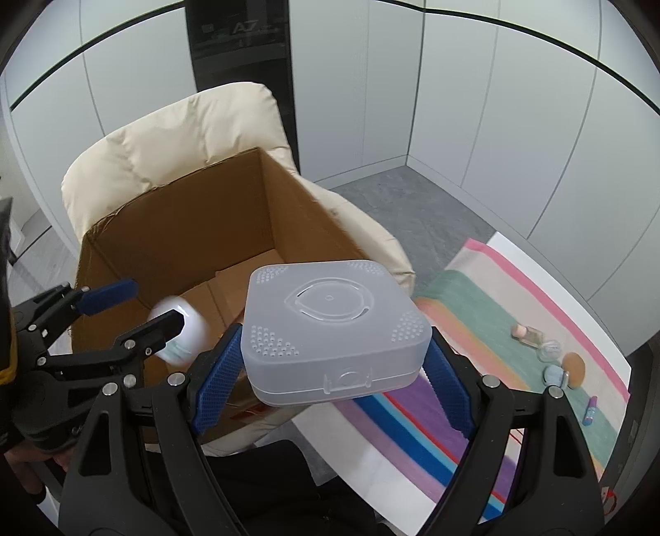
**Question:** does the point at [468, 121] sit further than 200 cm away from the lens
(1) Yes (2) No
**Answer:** 2

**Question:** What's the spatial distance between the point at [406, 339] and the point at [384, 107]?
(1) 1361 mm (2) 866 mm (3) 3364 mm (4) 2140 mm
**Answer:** 1

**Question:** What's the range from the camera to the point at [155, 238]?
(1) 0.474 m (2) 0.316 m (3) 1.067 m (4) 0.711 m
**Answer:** 2

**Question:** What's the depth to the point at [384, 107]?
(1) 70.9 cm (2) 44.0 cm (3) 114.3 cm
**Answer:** 3

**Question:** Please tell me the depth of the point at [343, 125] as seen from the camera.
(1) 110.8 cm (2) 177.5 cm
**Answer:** 1

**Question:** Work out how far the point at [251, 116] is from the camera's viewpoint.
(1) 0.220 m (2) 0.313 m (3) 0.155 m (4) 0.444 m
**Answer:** 4

